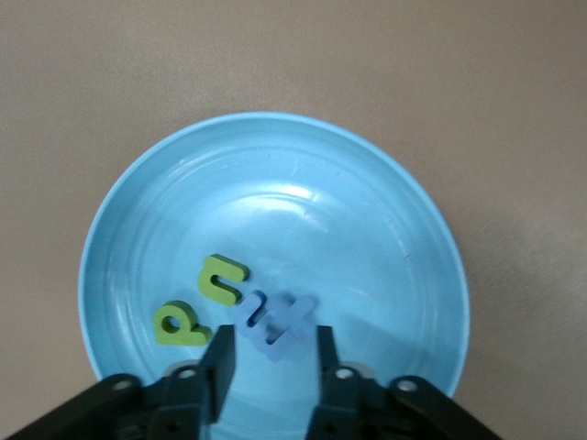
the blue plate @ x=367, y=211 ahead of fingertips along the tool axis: 2.2cm
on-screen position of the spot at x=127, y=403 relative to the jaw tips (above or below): below
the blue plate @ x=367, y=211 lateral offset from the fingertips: 4.6cm right
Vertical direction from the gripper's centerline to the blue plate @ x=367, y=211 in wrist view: up
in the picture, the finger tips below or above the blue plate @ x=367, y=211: below
